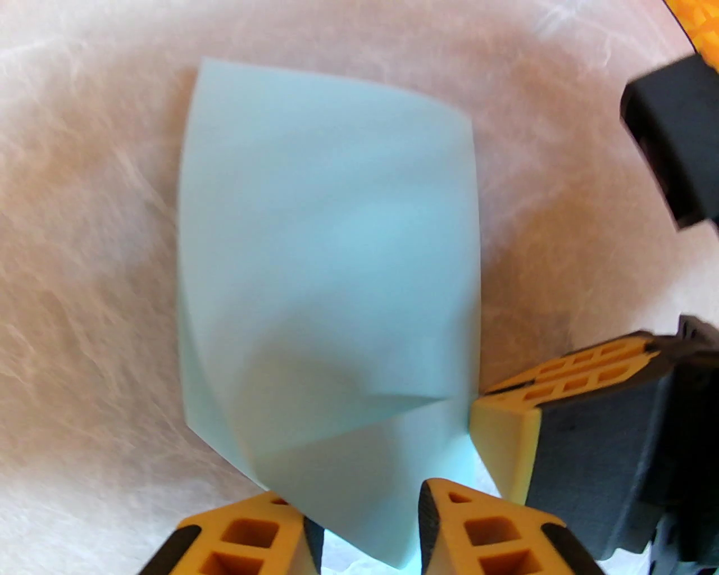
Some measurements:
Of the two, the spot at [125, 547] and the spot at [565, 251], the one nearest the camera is the spot at [125, 547].
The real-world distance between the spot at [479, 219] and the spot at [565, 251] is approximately 4 cm.
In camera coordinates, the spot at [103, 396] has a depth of 10 cm.
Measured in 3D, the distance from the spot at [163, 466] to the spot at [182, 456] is 1 cm.
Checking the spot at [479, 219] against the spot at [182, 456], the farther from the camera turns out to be the spot at [479, 219].
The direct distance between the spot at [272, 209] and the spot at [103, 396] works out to 8 cm.
